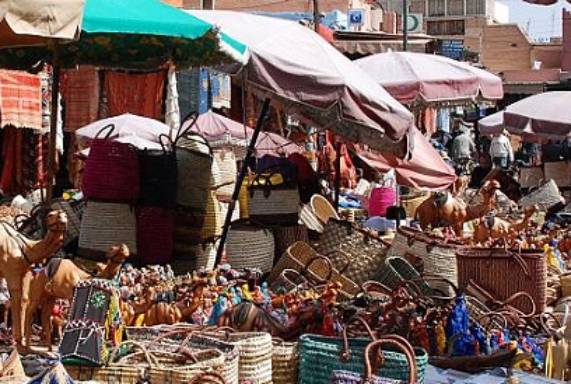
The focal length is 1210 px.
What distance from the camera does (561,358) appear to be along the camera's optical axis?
21.1 feet

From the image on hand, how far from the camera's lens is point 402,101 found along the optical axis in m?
13.1

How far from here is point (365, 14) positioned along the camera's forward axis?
45.6 meters

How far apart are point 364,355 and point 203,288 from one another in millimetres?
1969

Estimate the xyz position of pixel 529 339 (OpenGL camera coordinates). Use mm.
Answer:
(1357, -822, -6890)

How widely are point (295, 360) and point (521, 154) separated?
27.8 meters

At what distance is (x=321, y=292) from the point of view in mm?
7361

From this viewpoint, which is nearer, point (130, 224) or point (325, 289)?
point (325, 289)

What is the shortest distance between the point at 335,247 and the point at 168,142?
1651 mm

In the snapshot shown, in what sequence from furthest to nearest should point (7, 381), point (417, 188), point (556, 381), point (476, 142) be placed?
point (476, 142) > point (417, 188) > point (556, 381) > point (7, 381)

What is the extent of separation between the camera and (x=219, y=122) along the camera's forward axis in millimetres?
15840

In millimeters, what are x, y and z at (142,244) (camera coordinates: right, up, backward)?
(-1037, -380, -8691)

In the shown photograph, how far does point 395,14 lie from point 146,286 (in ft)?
157

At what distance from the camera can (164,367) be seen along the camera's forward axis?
4.57 metres

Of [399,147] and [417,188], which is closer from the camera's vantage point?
[399,147]

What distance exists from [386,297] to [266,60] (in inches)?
104

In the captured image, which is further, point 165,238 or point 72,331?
point 165,238

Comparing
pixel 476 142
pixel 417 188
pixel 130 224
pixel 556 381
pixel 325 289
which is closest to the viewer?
pixel 556 381

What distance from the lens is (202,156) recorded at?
29.4 feet

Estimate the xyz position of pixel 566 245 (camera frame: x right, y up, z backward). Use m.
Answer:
(2.36, -0.45, -10.43)

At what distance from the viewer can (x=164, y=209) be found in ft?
28.7

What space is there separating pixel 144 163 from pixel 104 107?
1153cm

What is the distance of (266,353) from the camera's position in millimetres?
5104
